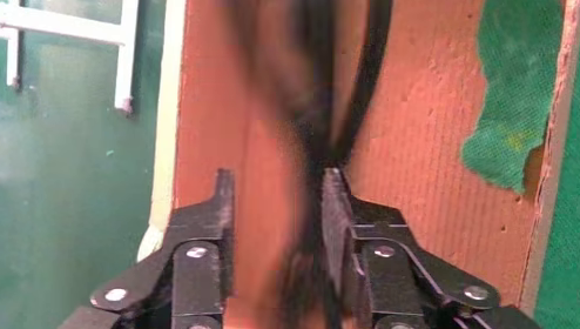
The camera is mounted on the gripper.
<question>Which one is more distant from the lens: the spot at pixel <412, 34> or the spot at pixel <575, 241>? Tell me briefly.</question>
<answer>The spot at pixel <412, 34> is deeper.</answer>
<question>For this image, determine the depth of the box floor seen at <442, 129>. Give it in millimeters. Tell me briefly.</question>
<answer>236 mm.</answer>
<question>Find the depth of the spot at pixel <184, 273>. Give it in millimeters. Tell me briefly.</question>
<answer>I'd estimate 108 mm.</answer>
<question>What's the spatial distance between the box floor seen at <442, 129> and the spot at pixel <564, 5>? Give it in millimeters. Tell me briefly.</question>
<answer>Around 66 mm, point to point.</answer>
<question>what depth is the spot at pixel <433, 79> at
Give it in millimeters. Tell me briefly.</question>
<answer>It's roughly 237 mm from the lens.</answer>
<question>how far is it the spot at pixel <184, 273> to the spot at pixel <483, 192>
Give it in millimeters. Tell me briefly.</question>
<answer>Close to 160 mm.</answer>
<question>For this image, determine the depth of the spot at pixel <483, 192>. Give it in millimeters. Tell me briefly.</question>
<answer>227 mm from the camera.</answer>
